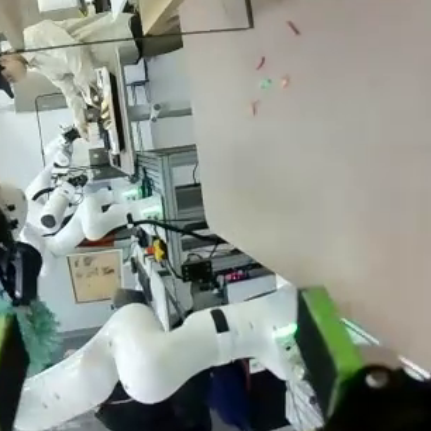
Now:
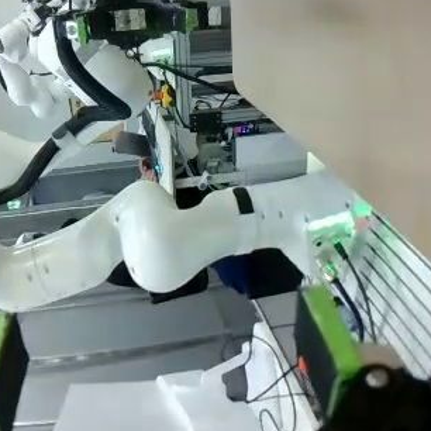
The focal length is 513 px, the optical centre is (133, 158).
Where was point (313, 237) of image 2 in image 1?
[282, 343]
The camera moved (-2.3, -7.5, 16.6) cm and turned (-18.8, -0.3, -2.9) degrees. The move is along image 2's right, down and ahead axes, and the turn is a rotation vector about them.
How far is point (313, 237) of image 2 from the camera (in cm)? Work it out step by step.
In image 1: (282, 343)
Lens distortion: too large to triangulate
Estimated depth ≈ 73.1 cm
